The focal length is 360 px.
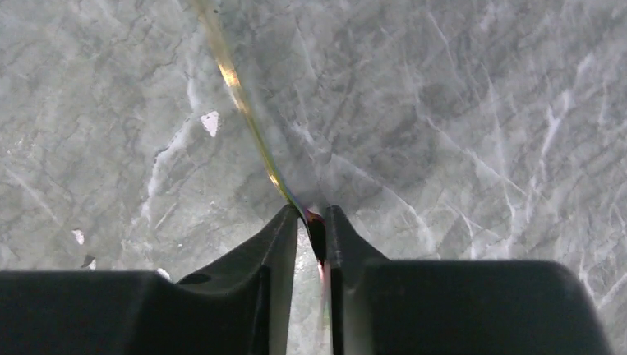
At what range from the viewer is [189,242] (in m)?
0.158

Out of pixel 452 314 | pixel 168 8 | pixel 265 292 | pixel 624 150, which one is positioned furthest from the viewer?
pixel 624 150

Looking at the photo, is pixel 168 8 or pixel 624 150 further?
pixel 624 150

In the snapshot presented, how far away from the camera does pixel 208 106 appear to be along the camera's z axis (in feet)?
0.452

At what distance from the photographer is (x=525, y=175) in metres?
0.150

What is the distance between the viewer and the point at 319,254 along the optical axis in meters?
0.158

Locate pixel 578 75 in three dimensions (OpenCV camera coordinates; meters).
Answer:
(0.105, -0.041, 0.136)

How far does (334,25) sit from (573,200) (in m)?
0.130

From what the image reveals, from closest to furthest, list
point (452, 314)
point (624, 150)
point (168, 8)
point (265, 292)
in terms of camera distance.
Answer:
point (452, 314) < point (265, 292) < point (168, 8) < point (624, 150)

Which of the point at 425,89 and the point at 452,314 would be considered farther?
the point at 425,89

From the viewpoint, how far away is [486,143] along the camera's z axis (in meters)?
0.145

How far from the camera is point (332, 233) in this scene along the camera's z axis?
4.23 inches

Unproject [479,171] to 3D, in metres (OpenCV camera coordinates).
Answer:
(0.071, -0.003, 0.149)

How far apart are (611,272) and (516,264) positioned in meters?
0.188

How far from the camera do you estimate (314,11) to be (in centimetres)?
12.7

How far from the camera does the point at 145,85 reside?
13.5 cm

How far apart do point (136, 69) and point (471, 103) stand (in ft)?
0.424

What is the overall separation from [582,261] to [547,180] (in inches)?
1.95

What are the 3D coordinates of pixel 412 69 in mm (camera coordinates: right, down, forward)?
(38, -41, 134)

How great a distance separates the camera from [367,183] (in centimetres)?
15.0

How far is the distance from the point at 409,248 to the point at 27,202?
0.164m

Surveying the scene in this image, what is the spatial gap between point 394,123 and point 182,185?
9.0 cm
